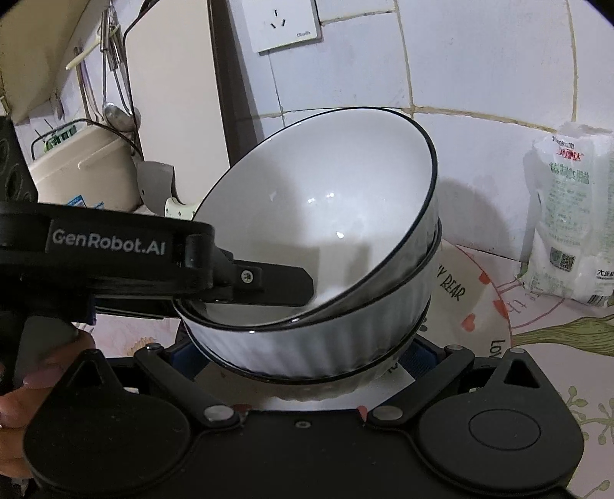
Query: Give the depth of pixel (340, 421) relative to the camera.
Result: 5.6 cm.
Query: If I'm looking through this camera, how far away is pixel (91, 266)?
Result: 6.1 cm.
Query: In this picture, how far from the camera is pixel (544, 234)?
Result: 16.7 cm.
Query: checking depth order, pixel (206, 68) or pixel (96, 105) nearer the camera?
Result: Pixel (206, 68).
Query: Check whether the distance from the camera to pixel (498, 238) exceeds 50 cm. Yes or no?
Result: No.
